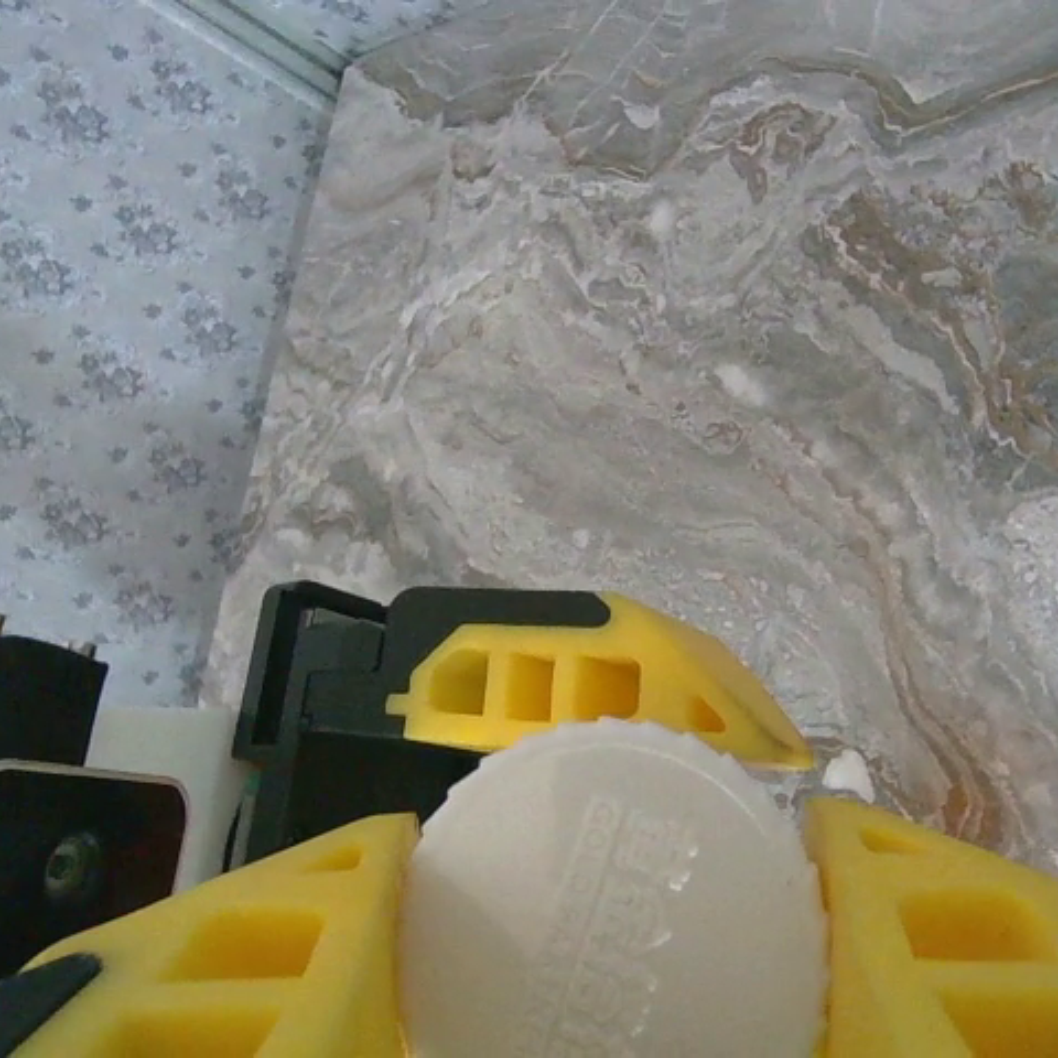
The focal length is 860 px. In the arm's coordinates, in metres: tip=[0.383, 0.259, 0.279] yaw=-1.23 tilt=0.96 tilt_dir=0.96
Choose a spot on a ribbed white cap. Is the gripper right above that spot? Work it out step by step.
Ribbed white cap: at (616, 893)
Spot straight below the gripper: (605, 855)
Offset right in the picture ≈ 0.012 m
Offset up in the picture ≈ -0.002 m
Picture right, in the arm's axes = (cos(yaw), sin(yaw)) = (cos(-1.23), sin(-1.23)) = (0.334, -0.942)
Picture up, in the arm's axes = (-sin(yaw), cos(yaw)) = (0.942, 0.334)
Move = offset right × picture right + offset up × picture up = 0.012 × (0.334, -0.942) + (-0.002) × (0.942, 0.334) = (0.002, -0.012) m
Target = tip + move = (0.383, 0.259) + (0.002, -0.012) = (0.385, 0.247) m
Length of the move = √(0.002² + (-0.012)²) = 0.012 m
Lined up (within 0.02 m)? 0.012 < 0.02, so yes
